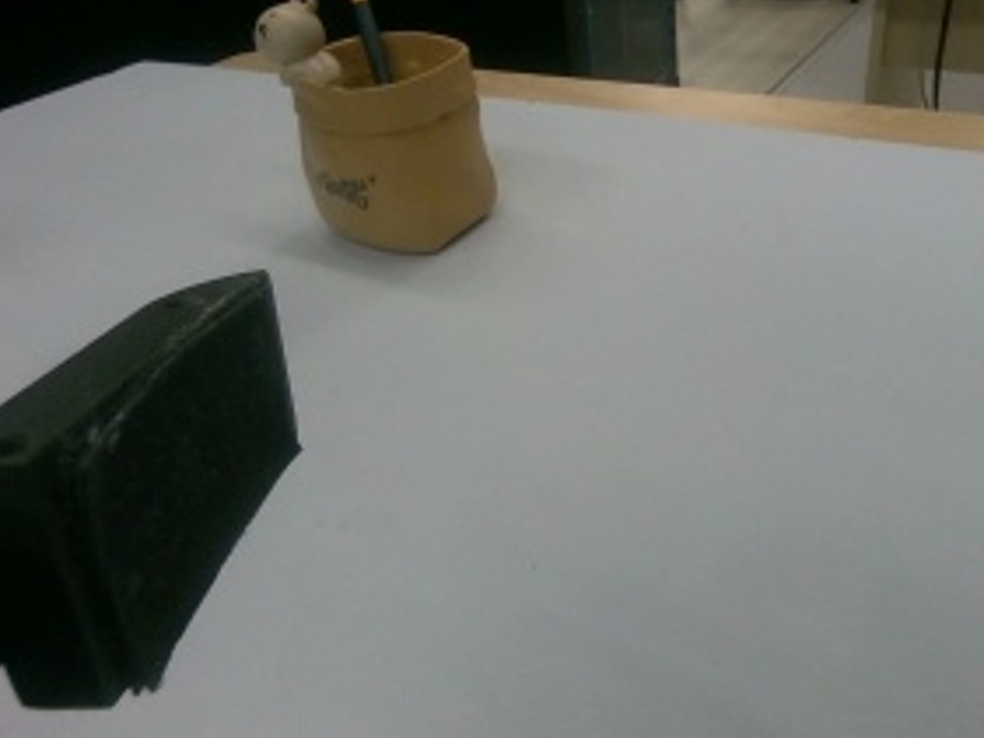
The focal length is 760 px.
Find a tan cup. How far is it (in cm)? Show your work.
Position in the image: (400, 173)
Edges: (303, 163), (478, 127)
Apparent size = √((478 − 303)² + (163 − 127)²) = 179 px
Physical size ≈ 7.8 cm
Depth = focal length × physical size / apparent size = 760 × 7.8 / 179 = 33.1 cm
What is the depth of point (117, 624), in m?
0.062
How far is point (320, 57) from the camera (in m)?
0.312
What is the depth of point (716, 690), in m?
0.166
